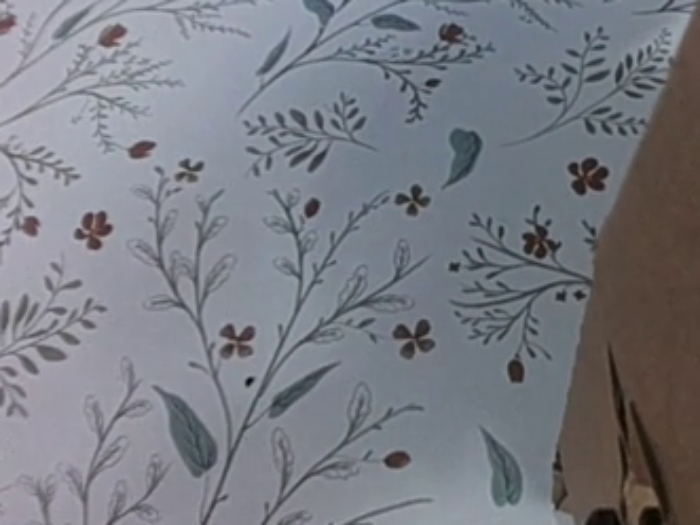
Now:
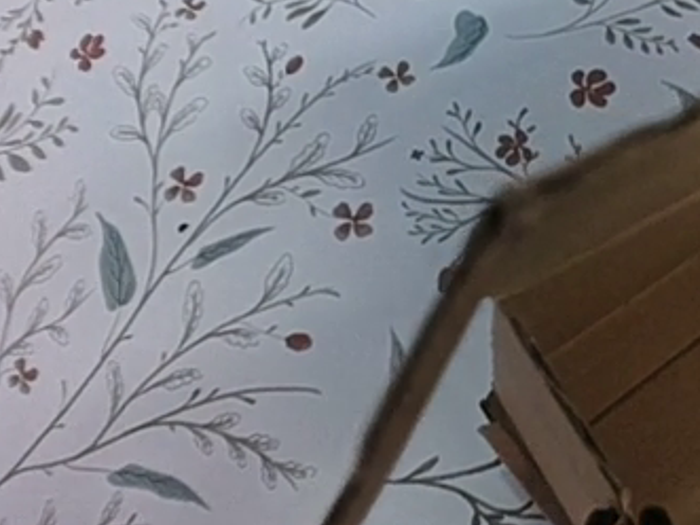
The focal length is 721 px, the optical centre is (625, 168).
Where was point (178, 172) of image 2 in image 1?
[228, 330]
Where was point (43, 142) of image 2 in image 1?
[72, 328]
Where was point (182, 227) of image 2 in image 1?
[249, 381]
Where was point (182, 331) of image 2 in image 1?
[279, 479]
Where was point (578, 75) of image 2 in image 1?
[573, 166]
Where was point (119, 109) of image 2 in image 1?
[145, 280]
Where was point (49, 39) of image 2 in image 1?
[46, 223]
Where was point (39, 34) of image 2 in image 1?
[33, 221]
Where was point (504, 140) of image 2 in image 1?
[528, 237]
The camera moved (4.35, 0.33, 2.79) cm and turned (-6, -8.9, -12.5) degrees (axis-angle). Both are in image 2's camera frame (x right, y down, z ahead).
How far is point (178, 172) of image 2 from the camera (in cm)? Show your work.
Same point in image 1: (228, 330)
Lens distortion: too large to triangulate
Depth by eye ≈ 21.1 cm
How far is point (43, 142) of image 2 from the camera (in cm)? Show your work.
Same point in image 1: (72, 328)
Lens distortion: too large to triangulate
Depth by eye ≈ 20.4 cm
